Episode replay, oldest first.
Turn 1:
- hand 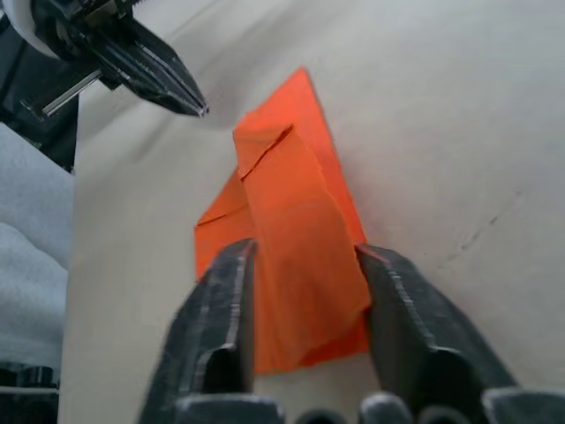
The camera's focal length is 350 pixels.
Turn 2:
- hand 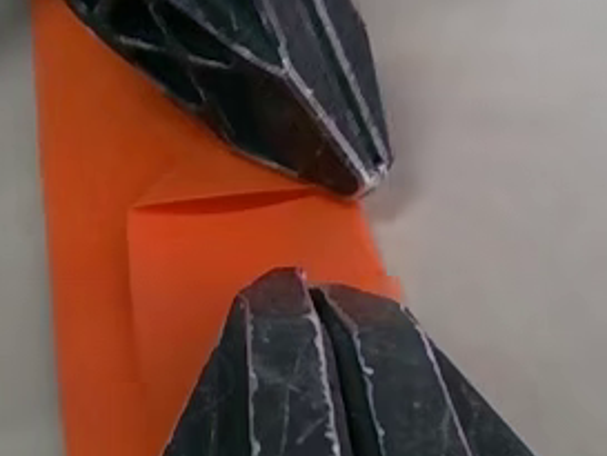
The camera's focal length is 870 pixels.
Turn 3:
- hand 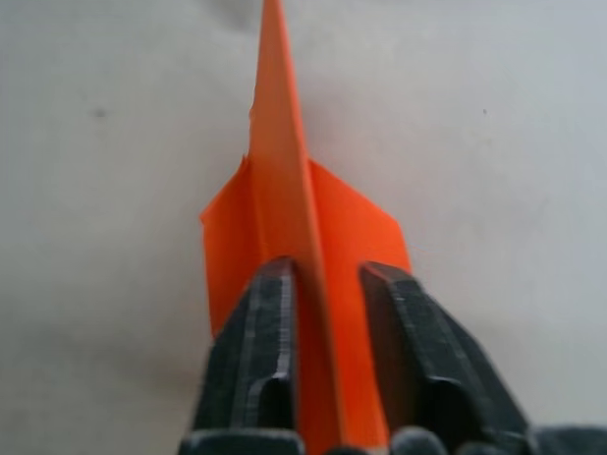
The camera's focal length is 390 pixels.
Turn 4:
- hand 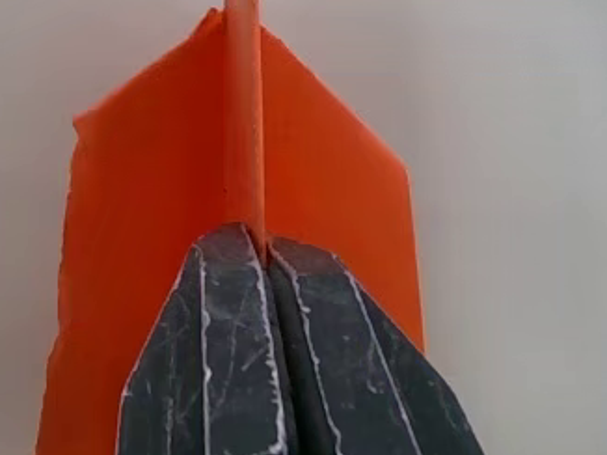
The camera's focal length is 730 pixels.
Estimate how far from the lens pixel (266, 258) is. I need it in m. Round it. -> 0.09 meters
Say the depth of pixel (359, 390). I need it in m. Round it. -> 0.07 meters
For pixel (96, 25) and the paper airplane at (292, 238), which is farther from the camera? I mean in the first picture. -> Pixel (96, 25)
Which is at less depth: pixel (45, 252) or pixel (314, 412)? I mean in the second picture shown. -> Pixel (314, 412)
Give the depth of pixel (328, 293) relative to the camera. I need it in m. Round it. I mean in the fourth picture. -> 0.08 meters
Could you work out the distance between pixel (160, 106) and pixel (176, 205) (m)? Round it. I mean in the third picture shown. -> 0.03 meters
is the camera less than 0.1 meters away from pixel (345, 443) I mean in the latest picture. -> Yes
